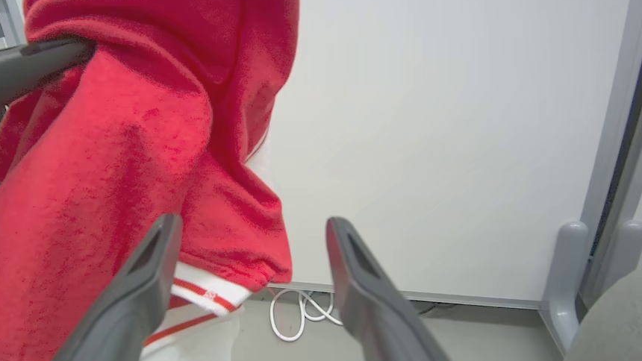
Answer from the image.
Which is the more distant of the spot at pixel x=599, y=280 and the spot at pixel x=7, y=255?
the spot at pixel x=599, y=280

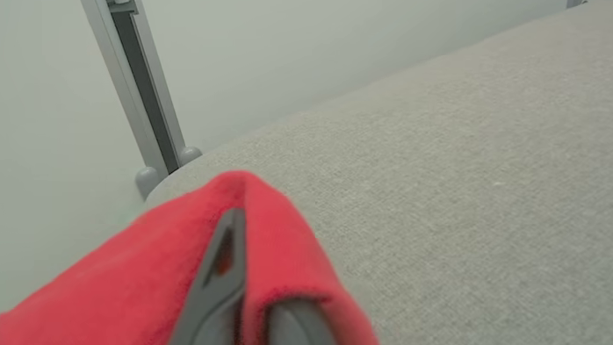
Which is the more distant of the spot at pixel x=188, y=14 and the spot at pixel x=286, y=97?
the spot at pixel x=286, y=97

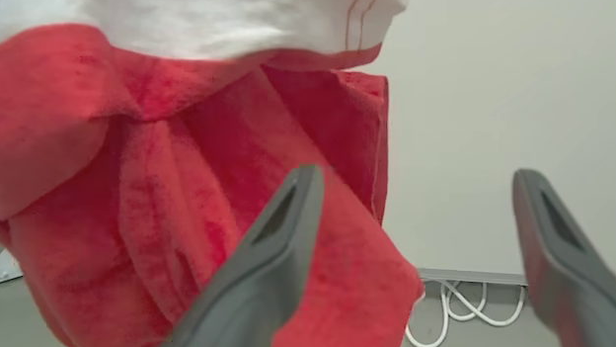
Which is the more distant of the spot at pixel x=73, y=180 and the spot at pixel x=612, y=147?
the spot at pixel x=612, y=147

